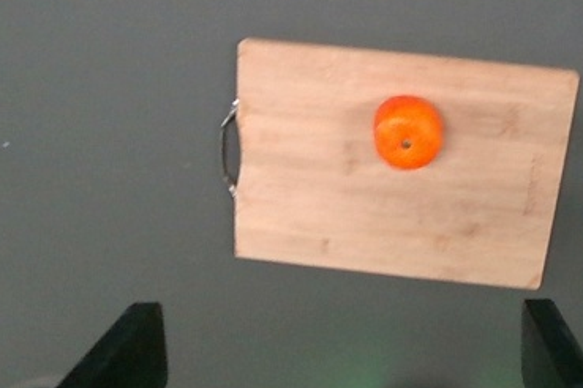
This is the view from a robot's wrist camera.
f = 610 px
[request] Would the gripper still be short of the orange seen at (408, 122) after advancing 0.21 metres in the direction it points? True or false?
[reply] True.
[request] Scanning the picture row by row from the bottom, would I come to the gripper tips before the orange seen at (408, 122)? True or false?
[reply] True.
